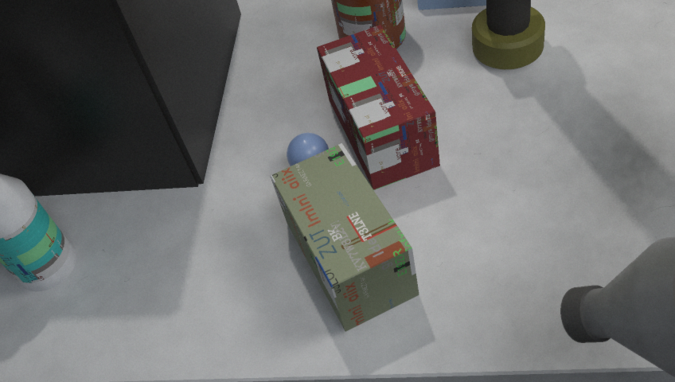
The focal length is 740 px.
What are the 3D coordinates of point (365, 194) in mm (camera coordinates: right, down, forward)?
(23, 3, 597)

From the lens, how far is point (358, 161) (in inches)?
28.13

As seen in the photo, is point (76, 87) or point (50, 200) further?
point (50, 200)

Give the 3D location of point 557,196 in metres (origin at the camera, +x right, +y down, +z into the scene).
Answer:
(0.193, 0.005, 0.651)

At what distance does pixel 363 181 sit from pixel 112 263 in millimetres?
253

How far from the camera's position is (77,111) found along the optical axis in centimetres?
65.3

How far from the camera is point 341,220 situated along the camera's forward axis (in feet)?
1.919

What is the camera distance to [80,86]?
62.9cm

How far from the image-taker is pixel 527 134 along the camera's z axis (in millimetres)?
701

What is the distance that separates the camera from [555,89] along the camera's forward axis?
0.732 metres

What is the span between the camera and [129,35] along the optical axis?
0.587 metres

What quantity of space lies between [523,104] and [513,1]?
0.099 meters

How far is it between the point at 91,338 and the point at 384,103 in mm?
325

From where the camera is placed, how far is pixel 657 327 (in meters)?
0.329

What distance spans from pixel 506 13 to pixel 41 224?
47.2 centimetres

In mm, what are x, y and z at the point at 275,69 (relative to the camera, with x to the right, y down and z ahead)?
(-69, -134, 819)

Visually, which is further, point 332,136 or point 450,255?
point 332,136

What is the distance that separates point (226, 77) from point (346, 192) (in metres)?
0.285

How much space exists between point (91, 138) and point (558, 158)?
0.428 meters

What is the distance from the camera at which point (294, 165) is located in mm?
629

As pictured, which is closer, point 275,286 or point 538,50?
point 275,286
